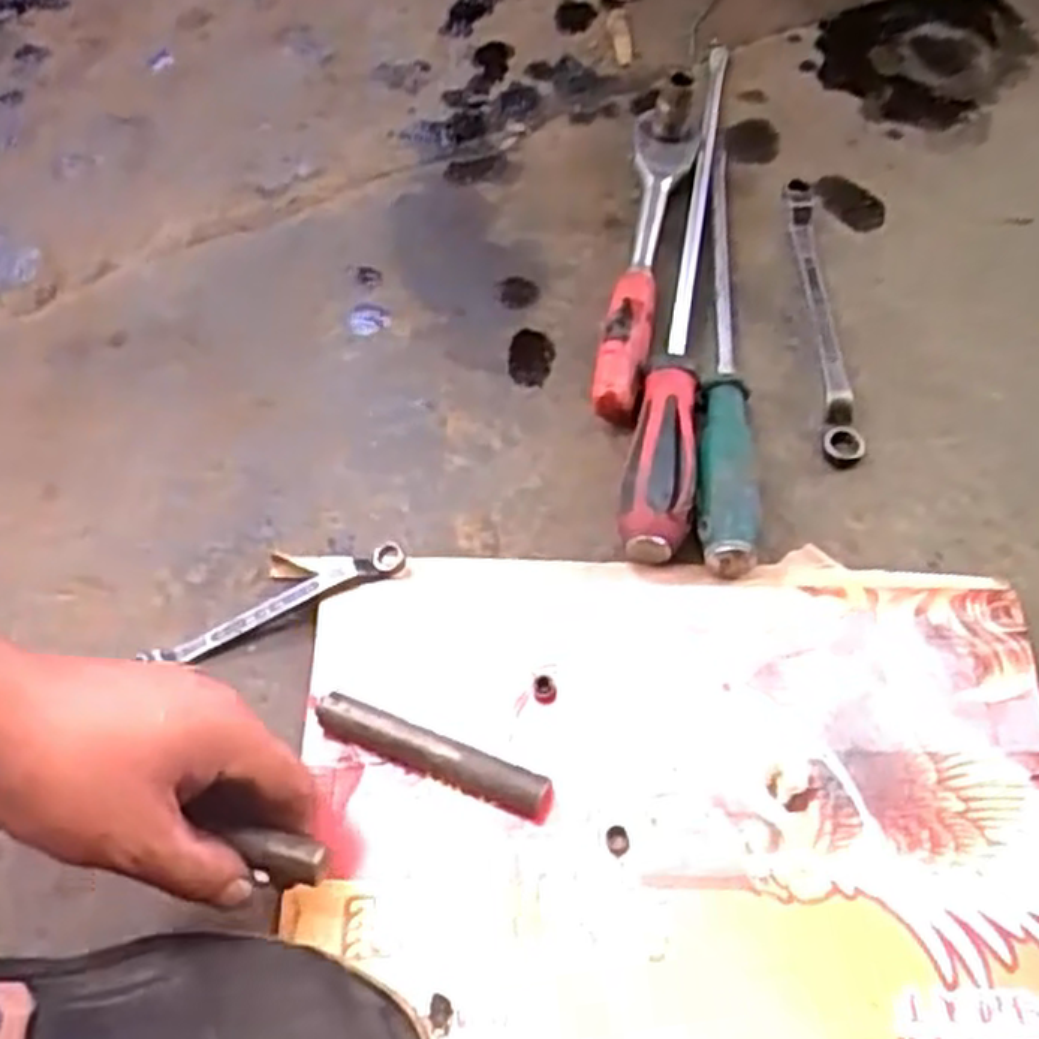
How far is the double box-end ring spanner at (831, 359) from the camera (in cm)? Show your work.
Edges: (802, 180), (847, 467)
Physical size across the view ~ 16.4 cm
Size in pixels = sqrt((847 - 802)**2 + (467 - 180)**2) = 291 px
Focal length ~ 1070 px
Depth = focal length * physical size / size in pixels = 1070 * 16.4 / 291 = 60.3 cm
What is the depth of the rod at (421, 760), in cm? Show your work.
Edges: (315, 707), (552, 806)
Physical size across the view ~ 11.5 cm
Size in pixels = sqrt((552 - 315)**2 + (806 - 707)**2) = 257 px
Depth = focal length * physical size / size in pixels = 1070 * 11.5 / 257 = 47.9 cm
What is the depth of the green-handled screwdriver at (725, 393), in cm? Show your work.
Edges: (722, 138), (722, 578)
Physical size across the view ~ 24.2 cm
Size in pixels = 578 - 138 = 440 px
Depth = focal length * physical size / size in pixels = 1070 * 24.2 / 440 = 58.9 cm
